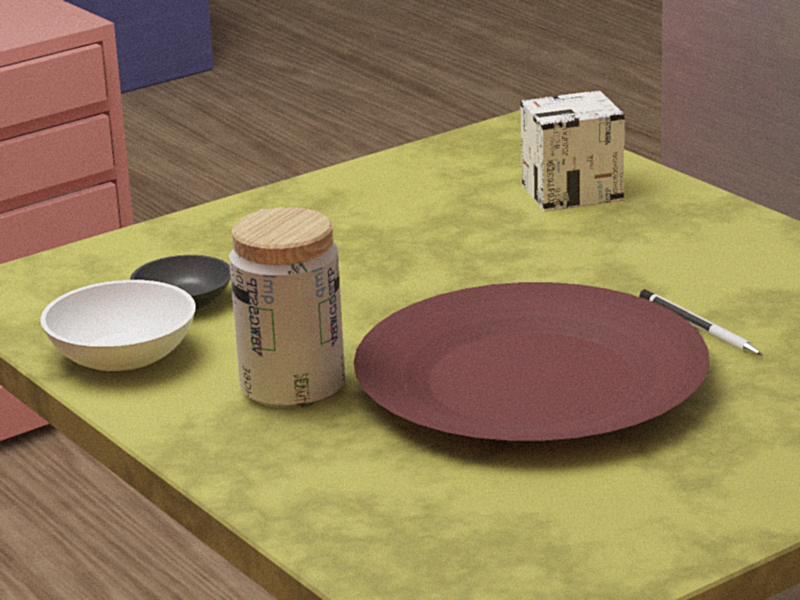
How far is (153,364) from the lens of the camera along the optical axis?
62.87 inches

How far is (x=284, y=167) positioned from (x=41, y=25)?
2.953ft

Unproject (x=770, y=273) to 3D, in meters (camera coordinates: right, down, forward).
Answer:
(0.283, -0.020, 1.696)

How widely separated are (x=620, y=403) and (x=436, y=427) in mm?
137

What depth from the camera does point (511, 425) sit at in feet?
4.860

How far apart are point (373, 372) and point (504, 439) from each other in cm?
13.9

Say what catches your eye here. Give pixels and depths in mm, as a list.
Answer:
- bowl (188, 275): 1715 mm
- pen (703, 324): 1604 mm

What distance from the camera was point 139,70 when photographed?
402.1 cm

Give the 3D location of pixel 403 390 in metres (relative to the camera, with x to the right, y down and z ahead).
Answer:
(0.002, 0.062, 1.519)

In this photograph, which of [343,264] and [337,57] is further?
[337,57]

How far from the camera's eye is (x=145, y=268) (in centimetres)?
170.3

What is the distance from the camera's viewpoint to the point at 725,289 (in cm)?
167.4

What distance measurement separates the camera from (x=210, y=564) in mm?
2540

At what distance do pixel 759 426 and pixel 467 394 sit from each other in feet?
0.655

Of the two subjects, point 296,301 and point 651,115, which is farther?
point 651,115

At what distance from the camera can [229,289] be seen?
170.9 centimetres

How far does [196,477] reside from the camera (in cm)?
144.4
